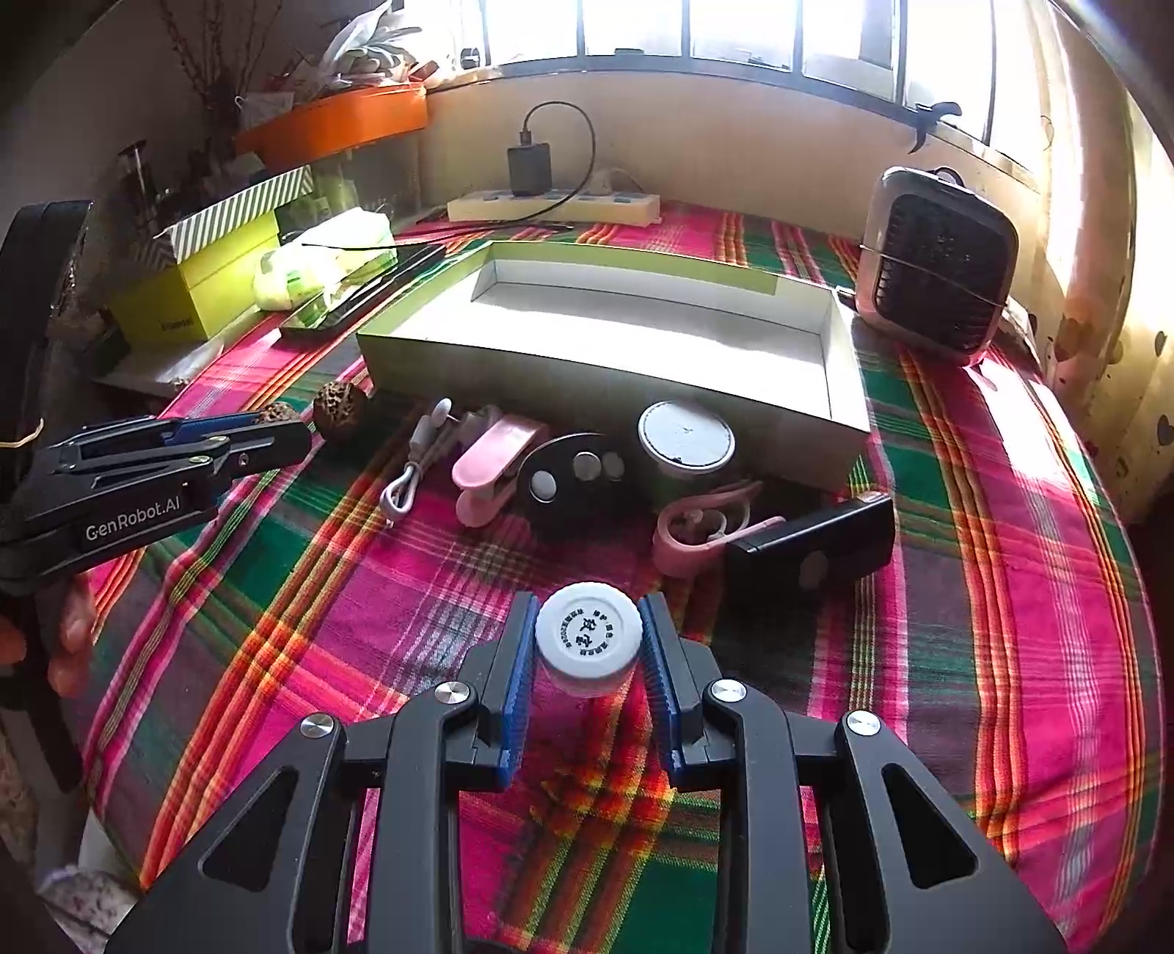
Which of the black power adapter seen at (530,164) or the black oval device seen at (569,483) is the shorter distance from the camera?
black oval device
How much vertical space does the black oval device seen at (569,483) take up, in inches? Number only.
1
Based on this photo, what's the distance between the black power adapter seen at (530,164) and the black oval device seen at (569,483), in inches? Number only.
18
